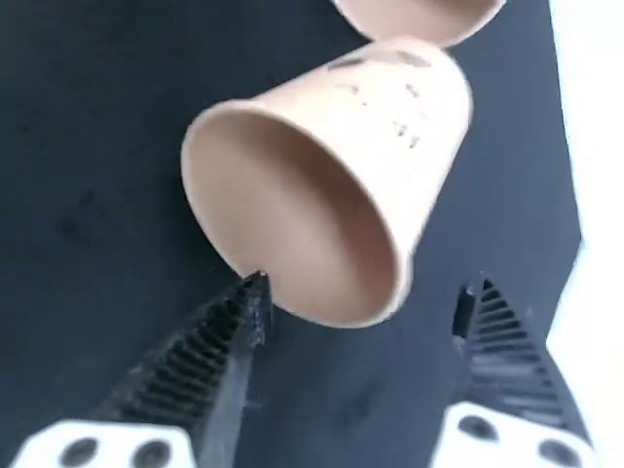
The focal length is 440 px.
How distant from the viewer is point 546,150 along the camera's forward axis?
39.8 cm

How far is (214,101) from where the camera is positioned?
0.476 ft

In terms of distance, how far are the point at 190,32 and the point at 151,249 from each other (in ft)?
0.220

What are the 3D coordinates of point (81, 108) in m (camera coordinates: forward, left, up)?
(0.116, 0.059, 0.031)

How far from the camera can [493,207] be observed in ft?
1.077

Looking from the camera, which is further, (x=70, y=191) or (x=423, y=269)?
(x=423, y=269)

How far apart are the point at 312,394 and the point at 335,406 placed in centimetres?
2.2

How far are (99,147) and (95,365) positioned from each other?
62mm

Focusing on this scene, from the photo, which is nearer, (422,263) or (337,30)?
(337,30)

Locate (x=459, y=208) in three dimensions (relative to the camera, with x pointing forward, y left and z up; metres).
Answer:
(0.288, -0.099, 0.013)

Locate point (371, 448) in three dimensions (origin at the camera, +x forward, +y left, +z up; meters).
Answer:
(0.251, -0.037, -0.125)

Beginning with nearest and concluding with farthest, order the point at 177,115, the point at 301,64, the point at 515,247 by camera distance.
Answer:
the point at 177,115, the point at 301,64, the point at 515,247

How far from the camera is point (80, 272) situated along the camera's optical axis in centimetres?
12.2

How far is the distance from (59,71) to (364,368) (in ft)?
0.621

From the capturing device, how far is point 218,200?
138mm

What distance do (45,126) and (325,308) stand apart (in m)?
0.090

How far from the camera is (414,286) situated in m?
0.260

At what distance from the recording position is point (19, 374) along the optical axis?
11.5 centimetres

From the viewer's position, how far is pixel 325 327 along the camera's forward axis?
8.05 inches

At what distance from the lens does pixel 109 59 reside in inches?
4.71

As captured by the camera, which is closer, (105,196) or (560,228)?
(105,196)

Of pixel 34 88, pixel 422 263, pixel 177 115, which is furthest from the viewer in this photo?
pixel 422 263
